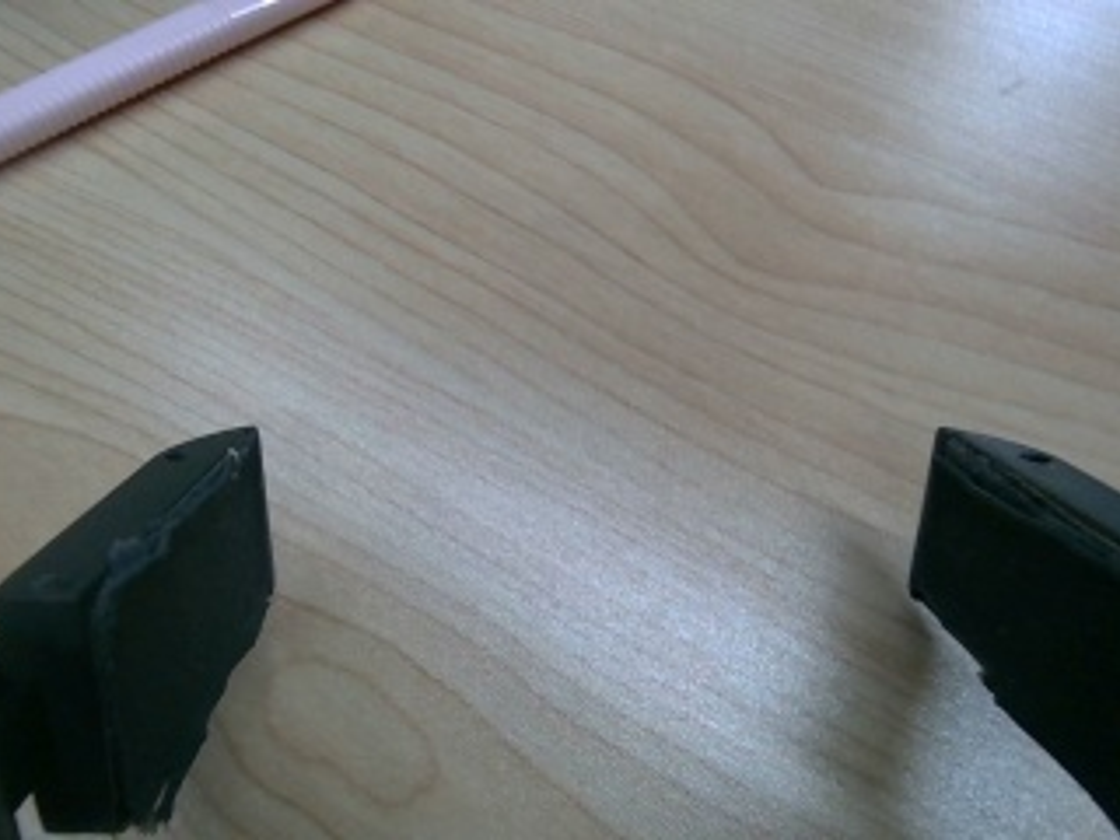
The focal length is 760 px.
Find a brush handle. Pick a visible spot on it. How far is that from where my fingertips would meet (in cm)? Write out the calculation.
Where the fingertips would meet: at (583, 463), depth ≈ 11.2 cm
Brush handle: at (47, 117), depth ≈ 14.4 cm
Forward = object depth - fingertip depth = 14.4 - 11.2 = 3.2 cm
Right of the fingertips ≈ -10.0 cm
Down from the fingertips ≈ -6.4 cm
Straight-line distance = √(forward² + right² + down²) = √(3.2² + (-10.0)² + (-6.4)²) = 12.3 cm
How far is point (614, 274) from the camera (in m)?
0.131
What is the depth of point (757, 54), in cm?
15.8
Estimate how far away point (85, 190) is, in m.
0.141
